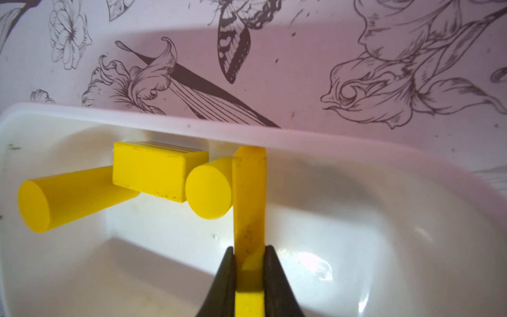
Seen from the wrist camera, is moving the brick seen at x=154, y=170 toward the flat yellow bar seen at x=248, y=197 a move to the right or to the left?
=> right
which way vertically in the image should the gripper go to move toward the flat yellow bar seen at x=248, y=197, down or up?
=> up
